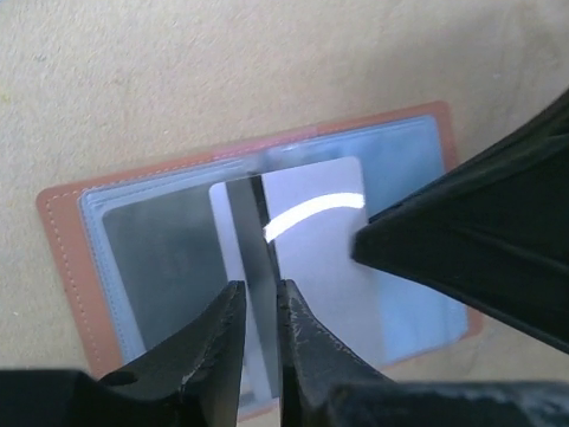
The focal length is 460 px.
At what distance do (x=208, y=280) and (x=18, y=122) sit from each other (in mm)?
82

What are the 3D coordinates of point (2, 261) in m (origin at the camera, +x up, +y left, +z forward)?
(-0.016, 0.093, 0.151)

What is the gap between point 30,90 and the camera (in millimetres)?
148

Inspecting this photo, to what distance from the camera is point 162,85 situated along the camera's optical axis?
6.27 inches

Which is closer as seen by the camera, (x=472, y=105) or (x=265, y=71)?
(x=265, y=71)

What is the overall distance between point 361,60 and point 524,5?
8.2 cm

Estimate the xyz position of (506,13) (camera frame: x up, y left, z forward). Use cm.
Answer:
(8.5, -9.5, 19.4)

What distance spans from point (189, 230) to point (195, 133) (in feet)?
0.11

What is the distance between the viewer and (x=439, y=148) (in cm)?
19.2

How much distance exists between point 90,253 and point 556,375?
8.81 inches

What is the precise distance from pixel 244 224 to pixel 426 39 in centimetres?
10.5

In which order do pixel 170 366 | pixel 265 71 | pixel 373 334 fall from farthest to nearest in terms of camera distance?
1. pixel 373 334
2. pixel 265 71
3. pixel 170 366

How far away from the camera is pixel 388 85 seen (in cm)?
18.3

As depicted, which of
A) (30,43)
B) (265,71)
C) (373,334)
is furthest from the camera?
(373,334)

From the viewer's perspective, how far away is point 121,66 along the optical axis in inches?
6.10

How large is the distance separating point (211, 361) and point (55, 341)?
103 mm

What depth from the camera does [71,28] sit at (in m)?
0.15

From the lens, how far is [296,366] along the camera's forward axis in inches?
3.10

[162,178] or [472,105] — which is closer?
[162,178]

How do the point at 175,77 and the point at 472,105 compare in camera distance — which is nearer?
the point at 175,77

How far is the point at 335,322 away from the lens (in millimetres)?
186

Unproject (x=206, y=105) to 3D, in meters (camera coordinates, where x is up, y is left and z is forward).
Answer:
(0.038, 0.028, 0.164)

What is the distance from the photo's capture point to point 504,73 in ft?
0.65
